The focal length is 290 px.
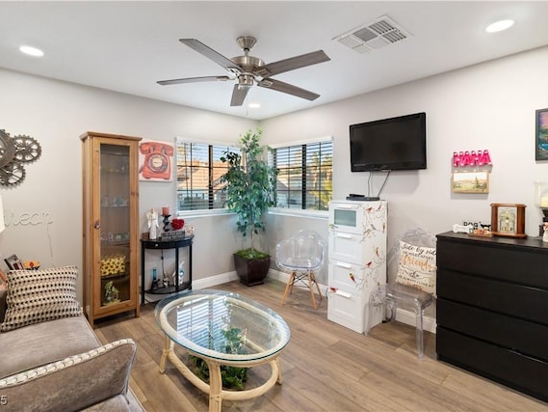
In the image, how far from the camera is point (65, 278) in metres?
2.17

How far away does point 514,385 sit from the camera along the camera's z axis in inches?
87.1

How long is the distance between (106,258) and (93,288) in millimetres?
335

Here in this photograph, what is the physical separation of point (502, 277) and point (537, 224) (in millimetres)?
652

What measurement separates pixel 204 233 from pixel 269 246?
1127 millimetres

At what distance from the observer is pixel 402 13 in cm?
196

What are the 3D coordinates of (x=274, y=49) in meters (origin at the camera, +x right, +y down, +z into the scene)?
(0.00, -1.29, 2.42)

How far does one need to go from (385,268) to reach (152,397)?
2563 mm

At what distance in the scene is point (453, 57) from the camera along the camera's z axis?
103 inches

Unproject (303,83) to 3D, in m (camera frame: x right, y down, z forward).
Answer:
(0.32, -1.32, 3.17)

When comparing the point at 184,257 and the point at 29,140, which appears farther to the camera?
the point at 184,257

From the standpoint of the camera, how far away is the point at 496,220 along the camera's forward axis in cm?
258

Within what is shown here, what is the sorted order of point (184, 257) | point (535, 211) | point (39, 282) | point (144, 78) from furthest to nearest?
point (184, 257)
point (144, 78)
point (535, 211)
point (39, 282)

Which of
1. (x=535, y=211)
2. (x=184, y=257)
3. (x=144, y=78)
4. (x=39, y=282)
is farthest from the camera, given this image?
(x=184, y=257)

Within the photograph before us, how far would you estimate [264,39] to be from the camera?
225cm

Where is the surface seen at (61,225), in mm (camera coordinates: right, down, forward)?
(-2318, 210, 3072)

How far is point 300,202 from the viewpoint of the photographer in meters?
4.43

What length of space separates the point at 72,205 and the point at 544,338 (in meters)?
4.31

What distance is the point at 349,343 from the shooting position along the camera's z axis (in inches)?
112

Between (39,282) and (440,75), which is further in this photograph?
(440,75)

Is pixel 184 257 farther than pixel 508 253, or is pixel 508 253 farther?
pixel 184 257

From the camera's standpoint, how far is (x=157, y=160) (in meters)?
3.73

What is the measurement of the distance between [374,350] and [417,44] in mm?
2631
